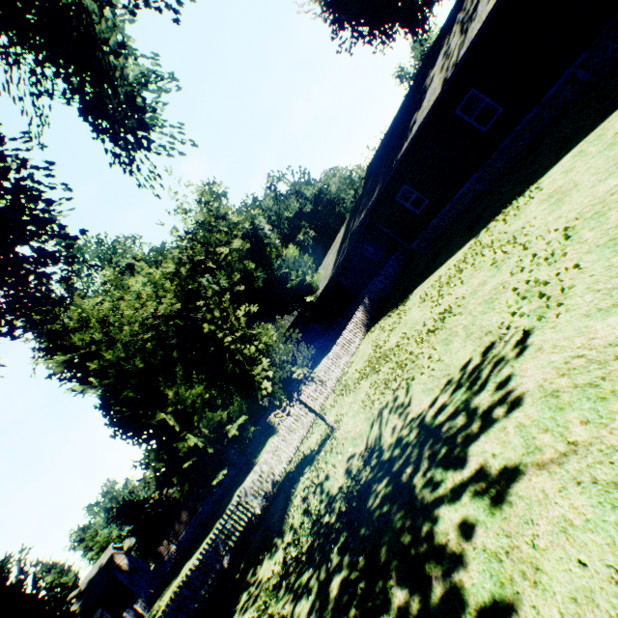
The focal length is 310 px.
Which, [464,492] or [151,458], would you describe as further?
[151,458]

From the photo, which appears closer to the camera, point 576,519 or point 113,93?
point 576,519

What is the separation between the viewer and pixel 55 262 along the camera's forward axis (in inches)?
443

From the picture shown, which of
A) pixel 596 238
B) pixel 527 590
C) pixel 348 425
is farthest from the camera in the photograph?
pixel 348 425

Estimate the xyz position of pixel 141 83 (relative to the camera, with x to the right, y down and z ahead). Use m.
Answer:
(-7.03, -9.46, 12.97)

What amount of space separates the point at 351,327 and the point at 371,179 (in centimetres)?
959

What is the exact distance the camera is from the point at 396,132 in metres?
17.4

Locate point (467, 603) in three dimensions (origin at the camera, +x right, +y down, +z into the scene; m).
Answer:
(1.66, 3.07, 3.22)

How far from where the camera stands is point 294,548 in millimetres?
8500

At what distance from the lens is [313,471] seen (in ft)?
35.1

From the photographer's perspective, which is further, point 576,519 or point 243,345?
point 243,345

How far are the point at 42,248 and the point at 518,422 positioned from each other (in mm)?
13769

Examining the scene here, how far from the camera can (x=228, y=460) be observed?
90.5 feet

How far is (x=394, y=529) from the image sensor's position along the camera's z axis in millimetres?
5133

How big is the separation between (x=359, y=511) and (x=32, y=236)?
480 inches

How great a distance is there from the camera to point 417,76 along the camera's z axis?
677 inches

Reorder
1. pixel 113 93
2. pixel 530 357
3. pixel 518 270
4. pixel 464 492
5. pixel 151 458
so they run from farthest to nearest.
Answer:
pixel 151 458 → pixel 113 93 → pixel 518 270 → pixel 530 357 → pixel 464 492

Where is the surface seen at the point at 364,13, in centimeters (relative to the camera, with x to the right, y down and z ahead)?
(454, -2418, 2525)

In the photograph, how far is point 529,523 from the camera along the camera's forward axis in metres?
3.18

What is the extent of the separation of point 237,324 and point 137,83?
12435mm

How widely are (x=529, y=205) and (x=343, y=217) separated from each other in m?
38.8

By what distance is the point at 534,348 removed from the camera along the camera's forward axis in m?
4.86

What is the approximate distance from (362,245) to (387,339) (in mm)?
14691
